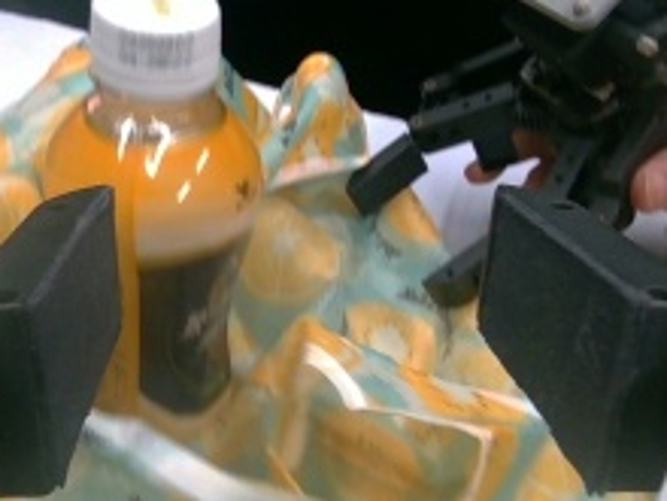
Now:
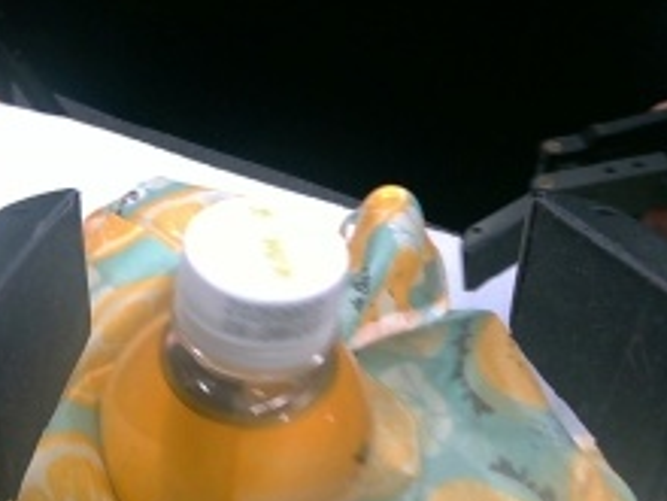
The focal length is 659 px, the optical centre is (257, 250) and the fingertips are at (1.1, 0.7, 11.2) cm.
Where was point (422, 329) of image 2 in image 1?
[343, 174]
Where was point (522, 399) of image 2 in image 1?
[423, 240]
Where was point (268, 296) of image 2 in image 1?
[151, 29]
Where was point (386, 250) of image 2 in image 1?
[312, 102]
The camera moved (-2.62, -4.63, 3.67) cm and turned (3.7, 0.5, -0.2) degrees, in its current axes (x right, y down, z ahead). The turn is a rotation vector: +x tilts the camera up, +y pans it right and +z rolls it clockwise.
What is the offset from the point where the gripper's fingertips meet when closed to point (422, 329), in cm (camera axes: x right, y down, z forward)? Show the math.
Match in image 1: (343, 174)
Lens distortion: small
Without the rotation = (343, 174) rotated by (-3.7, -0.5, 0.2) degrees = (337, 217)
Shift in y = 217 - 329 = -112 px
Pixels from centre = 217 - 250 = -33 px
Depth = (focal length * move down - pixels from centre * move ahead) / shift = (659 * (-4.63) - (-33) * 3.67) / (-112) = (-3051.17 - (-121.11)) / (-112) = -2930.06 / (-112) = 26.2 cm
Right of the camera = (x - centre x) * depth / focal length = (422 - 257) * 26.2 / 659 = 6.6 cm
Down from the camera = (y - centre y) * depth / focal length = (329 - 250) * 26.2 / 659 = 3.1 cm
Offset = (right, down, depth) - fingertips = (6.6, 3.1, 26.2) - (1.1, 0.7, 11.2) = (5.5, 2.4, 15.0) cm
If I closed now, would that point be between the fingertips? no
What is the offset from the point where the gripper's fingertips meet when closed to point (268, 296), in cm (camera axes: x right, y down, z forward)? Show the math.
Match in image 1: (151, 29)
Lens distortion: small
Without the rotation = (151, 29) rotated by (-3.7, -0.5, 0.2) degrees = (148, 75)
Shift in y = 75 - 296 = -221 px
Pixels from centre = 75 - 250 = -175 px
Depth = (focal length * move down - pixels from centre * move ahead) / shift = (659 * (-4.63) - (-175) * 3.67) / (-221) = (-3051.17 - (-642.25)) / (-221) = -2408.92 / (-221) = 10.9 cm
Right of the camera = (x - centre x) * depth / focal length = (268 - 257) * 10.9 / 659 = 0.2 cm
Down from the camera = (y - centre y) * depth / focal length = (296 - 250) * 10.9 / 659 = 0.8 cm
Offset = (right, down, depth) - fingertips = (0.2, 0.8, 10.9) - (1.1, 0.7, 11.2) = (-0.9, 0.1, -0.3) cm
If I closed now, would that point be between the fingertips? yes
